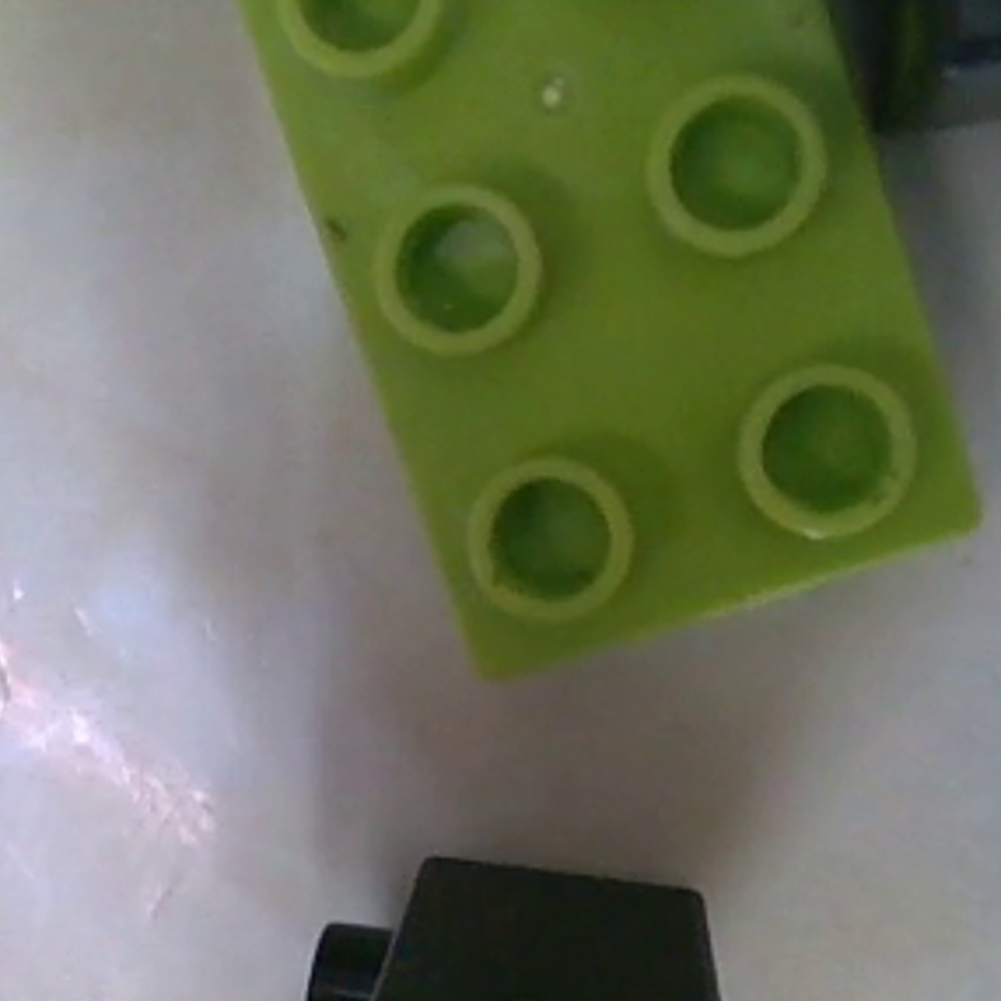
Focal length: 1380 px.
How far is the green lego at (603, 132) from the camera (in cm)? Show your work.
Actual span ≈ 3.0 cm
Edge pixels: (325, 223), (837, 56)
Apparent span = √((837 - 325)² + (223 - 56)²) = 539 px
Depth = focal length · actual span / apparent span = 1380 · 3.0 / 539 = 7.7 cm
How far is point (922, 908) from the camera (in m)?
0.093
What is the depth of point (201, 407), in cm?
9.5
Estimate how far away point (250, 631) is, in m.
0.097
